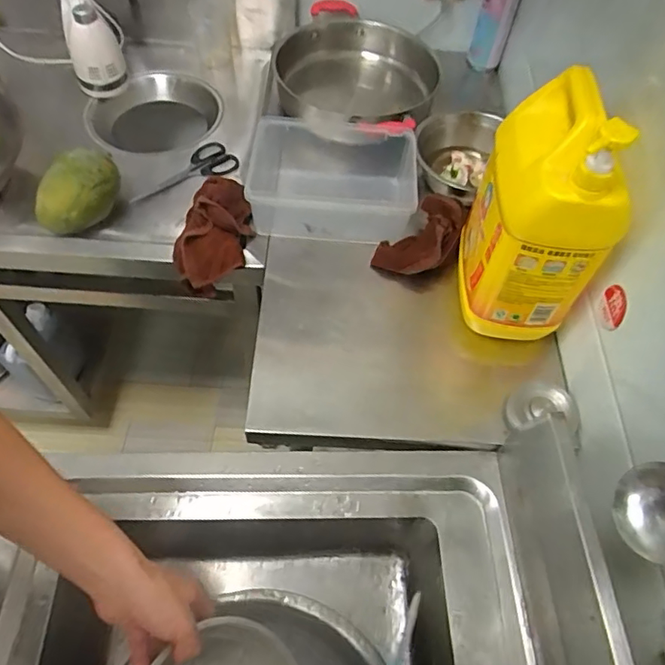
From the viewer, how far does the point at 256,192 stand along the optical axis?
710 mm

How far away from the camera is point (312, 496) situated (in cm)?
61.4

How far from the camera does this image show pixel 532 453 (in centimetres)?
62.7

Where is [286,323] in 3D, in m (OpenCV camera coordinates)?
(-0.063, -0.013, 0.726)

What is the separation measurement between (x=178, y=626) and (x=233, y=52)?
979 mm

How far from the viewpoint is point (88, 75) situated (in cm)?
91.8

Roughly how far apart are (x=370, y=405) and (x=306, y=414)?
7.6cm

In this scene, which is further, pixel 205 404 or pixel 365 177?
pixel 205 404

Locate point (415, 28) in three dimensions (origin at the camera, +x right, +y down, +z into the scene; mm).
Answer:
(154, -565, 998)

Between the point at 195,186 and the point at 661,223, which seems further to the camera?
the point at 195,186

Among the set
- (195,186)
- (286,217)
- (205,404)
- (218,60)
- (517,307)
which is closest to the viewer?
(517,307)

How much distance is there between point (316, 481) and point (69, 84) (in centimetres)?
88.8

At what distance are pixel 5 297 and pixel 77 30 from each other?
0.449m

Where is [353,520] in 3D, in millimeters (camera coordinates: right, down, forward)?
(24, 216, 615)

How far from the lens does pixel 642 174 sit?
1.785 ft

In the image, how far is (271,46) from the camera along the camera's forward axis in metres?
1.039

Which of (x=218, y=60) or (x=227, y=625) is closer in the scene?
(x=227, y=625)

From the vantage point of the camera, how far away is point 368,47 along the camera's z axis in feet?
3.272

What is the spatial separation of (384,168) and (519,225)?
353 mm

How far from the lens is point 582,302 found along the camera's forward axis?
0.622 meters

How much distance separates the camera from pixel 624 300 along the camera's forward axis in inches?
22.30

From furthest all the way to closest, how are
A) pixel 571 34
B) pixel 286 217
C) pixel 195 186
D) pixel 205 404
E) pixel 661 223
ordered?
pixel 205 404
pixel 571 34
pixel 195 186
pixel 286 217
pixel 661 223

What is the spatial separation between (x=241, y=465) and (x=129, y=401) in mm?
930
